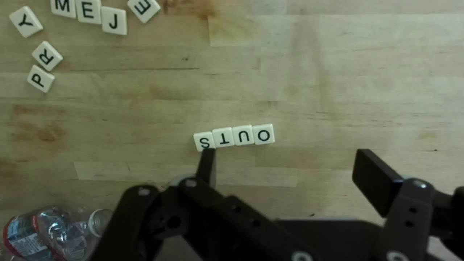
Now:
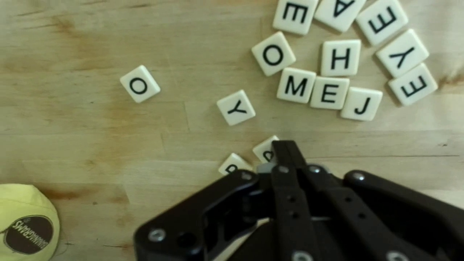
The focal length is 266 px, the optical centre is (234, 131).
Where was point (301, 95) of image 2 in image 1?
[68, 11]
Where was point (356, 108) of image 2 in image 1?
[110, 23]
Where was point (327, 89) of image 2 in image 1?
[85, 6]
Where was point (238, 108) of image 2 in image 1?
[26, 21]
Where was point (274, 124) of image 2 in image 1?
[61, 38]
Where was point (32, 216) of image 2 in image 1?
out of view
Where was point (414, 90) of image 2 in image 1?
[144, 8]
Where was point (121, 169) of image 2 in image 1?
out of view
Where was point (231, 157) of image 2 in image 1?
[33, 68]
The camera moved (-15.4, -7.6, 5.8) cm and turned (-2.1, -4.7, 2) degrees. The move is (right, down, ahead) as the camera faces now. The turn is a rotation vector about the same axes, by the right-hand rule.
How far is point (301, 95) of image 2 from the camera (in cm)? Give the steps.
In image 1: (68, 11)
Lens distortion: small
With the camera's turn undone = (68, 11) rotated by (2.1, 4.7, -2) degrees = (90, 10)
Disparity in x = 90 - 301 = -211 px
Pixels from centre = 90 - 234 = -144 px
Depth = (focal length * move right - pixels from centre * move ahead) / disparity = (266 * (-15.4) - (-144) * 5.8) / (-211) = (-4096.4 - (-835.2)) / (-211) = -3261.2 / (-211) = 15.5 cm
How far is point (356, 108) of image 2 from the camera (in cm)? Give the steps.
In image 1: (110, 23)
Lens distortion: small
With the camera's turn undone = (110, 23) rotated by (2.1, 4.7, -2) degrees = (130, 19)
Disparity in x = 130 - 356 = -226 px
Pixels from centre = 130 - 234 = -104 px
Depth = (focal length * move right - pixels from centre * move ahead) / disparity = (266 * (-15.4) - (-104) * 5.8) / (-226) = (-4096.4 - (-603.2)) / (-226) = -3493.2 / (-226) = 15.5 cm
